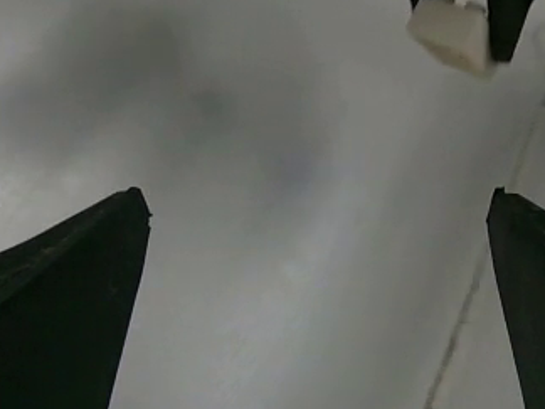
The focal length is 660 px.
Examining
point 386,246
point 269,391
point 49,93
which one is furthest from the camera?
point 386,246

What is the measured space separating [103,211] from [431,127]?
379 millimetres

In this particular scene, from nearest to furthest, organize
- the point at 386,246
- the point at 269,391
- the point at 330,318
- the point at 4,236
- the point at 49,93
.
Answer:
the point at 4,236, the point at 49,93, the point at 269,391, the point at 330,318, the point at 386,246

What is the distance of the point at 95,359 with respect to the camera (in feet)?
0.422

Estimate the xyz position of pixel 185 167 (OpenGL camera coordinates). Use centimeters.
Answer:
(-4.8, 2.1, -38.0)

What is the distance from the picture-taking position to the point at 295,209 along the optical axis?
40.8 cm

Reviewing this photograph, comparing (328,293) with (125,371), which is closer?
(125,371)

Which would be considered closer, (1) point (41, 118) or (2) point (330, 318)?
(1) point (41, 118)

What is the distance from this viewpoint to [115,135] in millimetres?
363

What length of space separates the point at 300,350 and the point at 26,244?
29.0 cm

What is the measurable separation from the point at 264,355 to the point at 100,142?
147mm

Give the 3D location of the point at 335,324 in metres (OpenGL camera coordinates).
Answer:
(0.039, -0.071, -0.406)

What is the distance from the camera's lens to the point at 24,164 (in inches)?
13.36

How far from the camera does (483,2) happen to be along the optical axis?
1.828 ft

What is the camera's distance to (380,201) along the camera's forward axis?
44.1cm

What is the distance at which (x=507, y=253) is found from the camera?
5.25 inches

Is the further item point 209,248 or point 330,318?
point 330,318

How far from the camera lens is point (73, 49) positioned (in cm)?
36.2

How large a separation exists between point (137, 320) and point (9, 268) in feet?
0.826

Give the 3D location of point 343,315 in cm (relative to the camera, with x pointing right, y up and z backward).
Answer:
(4.4, -6.7, -40.9)

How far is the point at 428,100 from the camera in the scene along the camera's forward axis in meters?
0.483

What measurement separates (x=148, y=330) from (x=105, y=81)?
13.5 cm

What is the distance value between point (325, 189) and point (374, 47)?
0.395 ft
